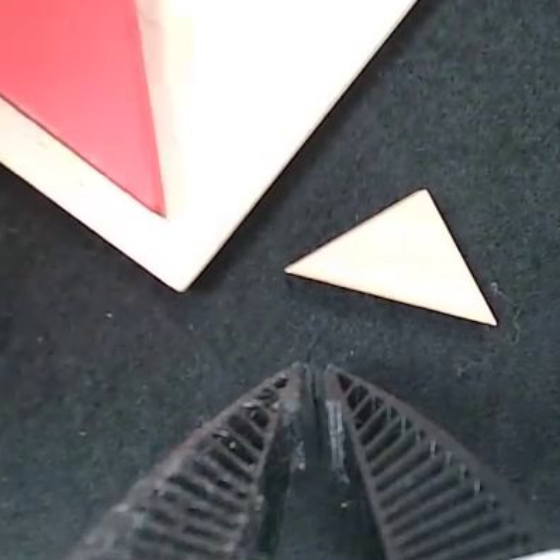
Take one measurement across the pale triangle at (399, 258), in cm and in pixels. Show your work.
Actual span: about 2.4 cm
Endpoints: (390, 298), (417, 190)
Span in pixels = sqrt((417 - 390)^2 + (298 - 190)^2) = 111 px
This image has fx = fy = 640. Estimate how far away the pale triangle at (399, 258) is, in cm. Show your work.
Depth = focal length * actual span / span in pixels = 640 * 2.4 / 111 = 13.8 cm
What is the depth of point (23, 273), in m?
0.132
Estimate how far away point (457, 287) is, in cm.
14.3
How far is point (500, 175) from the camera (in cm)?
15.1
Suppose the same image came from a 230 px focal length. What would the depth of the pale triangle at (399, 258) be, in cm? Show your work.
Depth = focal length * actual span / span in pixels = 230 * 2.4 / 111 = 5.0 cm
